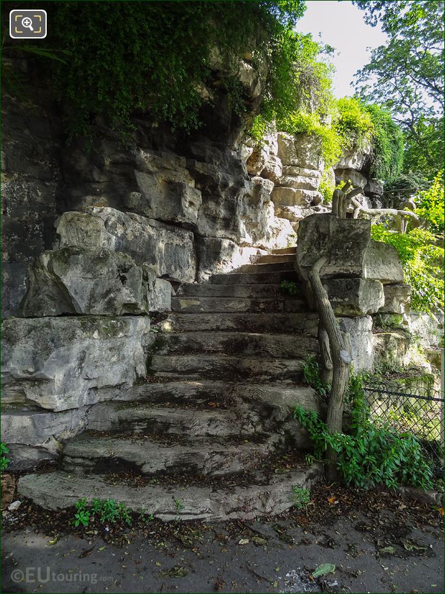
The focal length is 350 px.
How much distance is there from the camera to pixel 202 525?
2.37 m

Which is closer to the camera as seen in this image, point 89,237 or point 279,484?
point 279,484

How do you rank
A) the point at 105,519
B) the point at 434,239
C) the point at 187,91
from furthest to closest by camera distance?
the point at 434,239 > the point at 187,91 > the point at 105,519

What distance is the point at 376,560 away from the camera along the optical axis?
2193mm

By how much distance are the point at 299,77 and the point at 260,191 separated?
138 inches

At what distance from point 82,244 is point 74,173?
1.58 m

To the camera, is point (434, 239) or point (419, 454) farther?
point (434, 239)

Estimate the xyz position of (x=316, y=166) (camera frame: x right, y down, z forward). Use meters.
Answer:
(2.48, -3.44, 9.25)

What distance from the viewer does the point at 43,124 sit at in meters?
4.68

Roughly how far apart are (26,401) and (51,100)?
13.2ft

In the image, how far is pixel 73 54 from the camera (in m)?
4.11

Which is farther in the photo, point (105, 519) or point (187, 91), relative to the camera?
point (187, 91)

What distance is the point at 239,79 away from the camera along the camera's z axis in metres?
5.41

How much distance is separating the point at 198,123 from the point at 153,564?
574 centimetres

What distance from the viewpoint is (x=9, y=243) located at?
4289 mm

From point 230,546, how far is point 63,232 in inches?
129

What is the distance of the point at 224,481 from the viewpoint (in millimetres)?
2641

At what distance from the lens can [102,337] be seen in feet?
10.5

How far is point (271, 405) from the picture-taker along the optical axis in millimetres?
3148

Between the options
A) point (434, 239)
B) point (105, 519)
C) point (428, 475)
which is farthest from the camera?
point (434, 239)

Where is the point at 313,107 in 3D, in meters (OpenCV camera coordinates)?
(2.38, -4.95, 9.20)

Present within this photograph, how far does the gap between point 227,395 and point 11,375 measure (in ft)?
6.07

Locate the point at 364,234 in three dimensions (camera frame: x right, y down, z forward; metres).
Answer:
(1.71, -0.76, 4.23)
